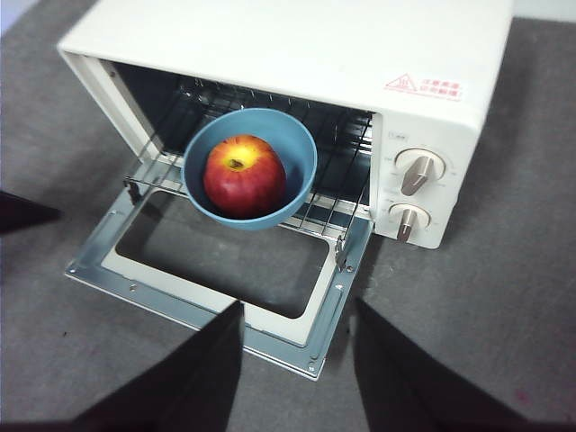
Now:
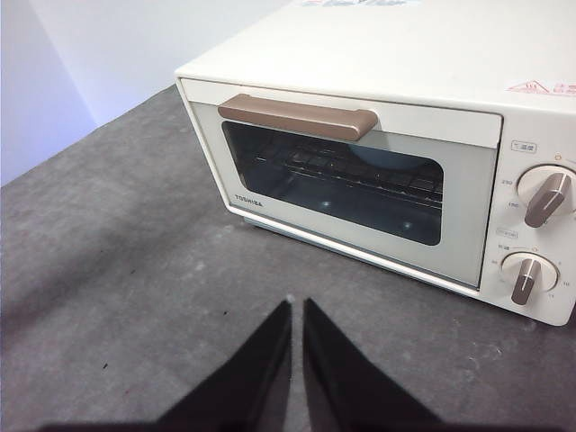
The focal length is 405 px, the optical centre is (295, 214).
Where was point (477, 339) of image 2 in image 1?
[375, 262]
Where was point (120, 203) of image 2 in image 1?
[25, 164]
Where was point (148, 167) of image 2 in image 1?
[44, 116]
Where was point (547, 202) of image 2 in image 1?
[415, 181]
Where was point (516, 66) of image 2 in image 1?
[393, 53]
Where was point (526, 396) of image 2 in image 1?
[411, 302]
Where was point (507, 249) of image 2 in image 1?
[392, 202]
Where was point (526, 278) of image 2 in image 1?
[406, 226]
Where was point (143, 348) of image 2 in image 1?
[96, 313]
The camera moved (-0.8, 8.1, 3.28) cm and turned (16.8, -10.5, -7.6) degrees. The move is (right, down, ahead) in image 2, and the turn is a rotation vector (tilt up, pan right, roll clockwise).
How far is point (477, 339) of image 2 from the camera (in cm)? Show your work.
In image 1: (375, 262)
Lens distortion: small
Without the rotation = (375, 262) rotated by (-16.8, 10.5, 7.6) degrees = (451, 415)
Disparity in y = 415 − 339 = 76 px
Pixels from centre = 415 − 214 = 201 px
Depth = (focal length × move down − pixels from centre × move ahead) ÷ disparity = (405 × 8.1 − 201 × 3.28) ÷ 76 = (3280.5 − 659.28) ÷ 76 = 2621.22 ÷ 76 = 34.5 cm
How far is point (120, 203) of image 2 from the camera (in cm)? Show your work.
In image 1: (25, 164)
Lens distortion: small
Without the rotation = (25, 164) rotated by (-16.8, 10.5, 7.6) degrees = (123, 255)
Disparity in y = 255 − 203 = 52 px
Pixels from centre = 255 − 214 = 41 px
Depth = (focal length × move down − pixels from centre × move ahead) ÷ disparity = (405 × 8.1 − 41 × 3.28) ÷ 52 = (3280.5 − 134.48) ÷ 52 = 3146.02 ÷ 52 = 60.5 cm
